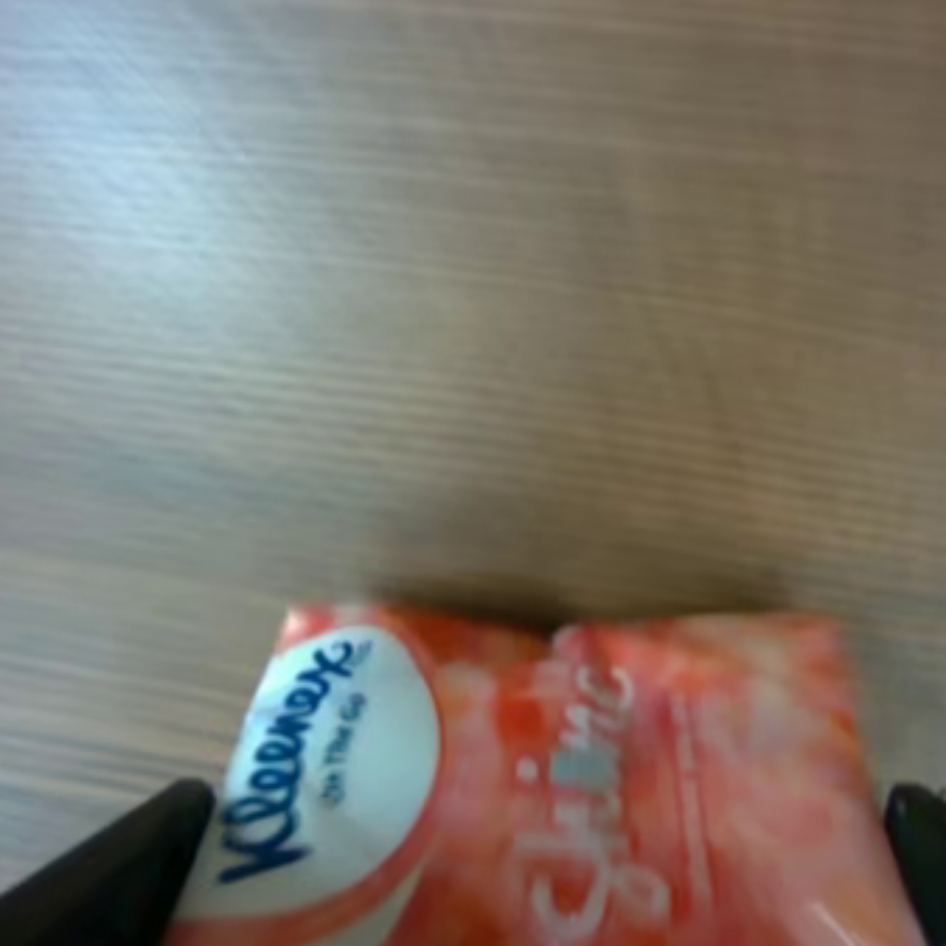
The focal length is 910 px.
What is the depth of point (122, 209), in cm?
13.4
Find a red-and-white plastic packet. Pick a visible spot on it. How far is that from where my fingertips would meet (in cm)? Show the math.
Where the fingertips would meet: at (548, 825), depth ~ 9.5 cm
Red-and-white plastic packet: at (537, 818), depth ~ 8.6 cm
Forward = object depth - fingertip depth = 8.6 - 9.5 = -0.9 cm
Right of the fingertips ~ -0.1 cm
Down from the fingertips ~ -0.4 cm
Straight-line distance = sqrt(forward**2 + right**2 + down**2) = sqrt((-0.9)**2 + (-0.1)**2 + (-0.4)**2) = 1.0 cm
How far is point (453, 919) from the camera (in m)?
0.08
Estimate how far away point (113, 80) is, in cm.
13.0
